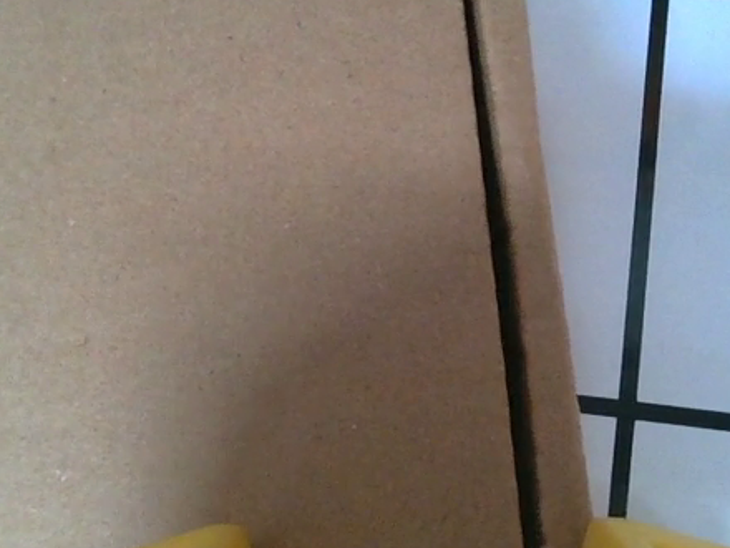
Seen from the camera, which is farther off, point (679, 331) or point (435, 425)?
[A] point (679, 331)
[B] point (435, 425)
A
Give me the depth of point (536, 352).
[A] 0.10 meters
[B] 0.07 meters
A
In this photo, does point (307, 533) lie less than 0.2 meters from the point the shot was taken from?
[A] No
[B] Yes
B
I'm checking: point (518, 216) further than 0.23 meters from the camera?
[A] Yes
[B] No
B
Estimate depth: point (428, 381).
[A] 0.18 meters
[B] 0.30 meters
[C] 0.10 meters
C
